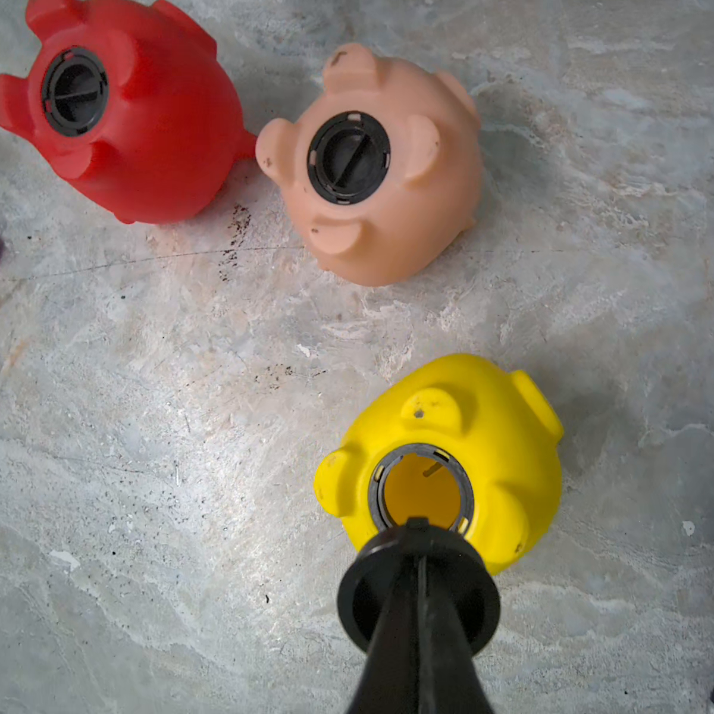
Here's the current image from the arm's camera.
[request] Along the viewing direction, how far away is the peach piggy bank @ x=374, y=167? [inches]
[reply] 8.0 in
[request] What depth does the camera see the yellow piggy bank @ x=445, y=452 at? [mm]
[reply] 178 mm
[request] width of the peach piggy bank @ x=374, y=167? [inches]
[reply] 4.5 in
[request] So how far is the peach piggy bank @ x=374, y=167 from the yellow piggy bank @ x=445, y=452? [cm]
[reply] 13.5 cm
